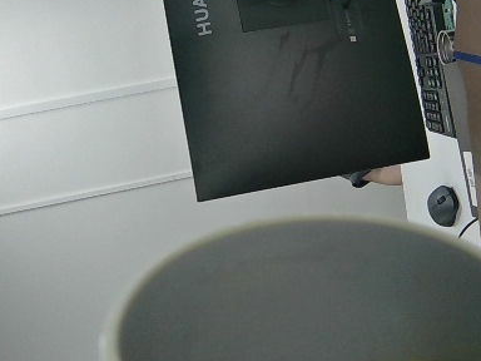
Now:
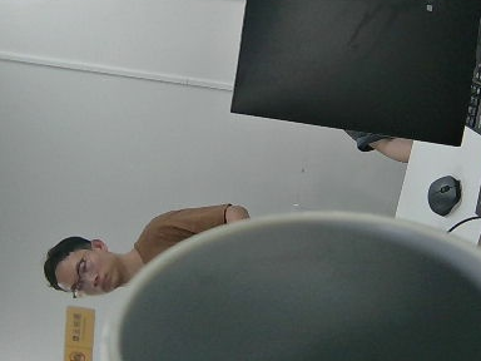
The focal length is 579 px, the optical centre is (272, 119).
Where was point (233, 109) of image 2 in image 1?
[200, 198]
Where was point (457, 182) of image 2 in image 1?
[451, 189]
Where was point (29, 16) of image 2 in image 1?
[1, 166]
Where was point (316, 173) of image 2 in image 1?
hidden
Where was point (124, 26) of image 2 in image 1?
[95, 145]
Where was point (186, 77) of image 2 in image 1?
[169, 173]
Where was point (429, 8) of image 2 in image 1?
[352, 39]
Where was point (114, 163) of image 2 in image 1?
[127, 280]
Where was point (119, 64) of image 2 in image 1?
[102, 182]
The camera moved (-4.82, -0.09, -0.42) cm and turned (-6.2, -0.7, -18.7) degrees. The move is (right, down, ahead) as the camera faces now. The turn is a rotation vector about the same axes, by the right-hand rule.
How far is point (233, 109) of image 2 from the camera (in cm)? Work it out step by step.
Match in image 1: (200, 198)
Lens distortion: small
Without the rotation = (200, 198) rotated by (6.2, 0.7, 18.7) degrees = (196, 110)
Disparity in x = 196 − 233 = -37 px
Pixels from centre = 196 − 272 = -76 px
Depth = (focal length × move right − pixels from centre × move ahead) ÷ disparity = (579 × (-4.82) − (-76) × (-0.42)) ÷ (-37) = (-2790.78 − 31.92) ÷ (-37) = -2822.7 ÷ (-37) = 76.3 cm
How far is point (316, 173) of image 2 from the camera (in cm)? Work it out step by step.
Match in image 1: hidden, so can't triangulate
Depth ≈ 279.8 cm
